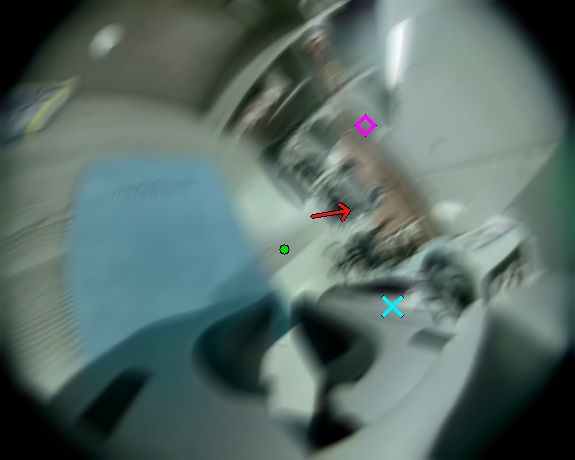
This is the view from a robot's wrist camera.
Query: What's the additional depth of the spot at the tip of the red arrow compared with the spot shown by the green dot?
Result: 2.69 meters.
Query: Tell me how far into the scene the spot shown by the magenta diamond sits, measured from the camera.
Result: 3.52 meters.
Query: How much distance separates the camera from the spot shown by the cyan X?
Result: 0.09 meters.
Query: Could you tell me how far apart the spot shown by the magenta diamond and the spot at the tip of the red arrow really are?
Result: 3.39 meters.
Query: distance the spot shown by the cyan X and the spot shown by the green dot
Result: 0.14 meters.
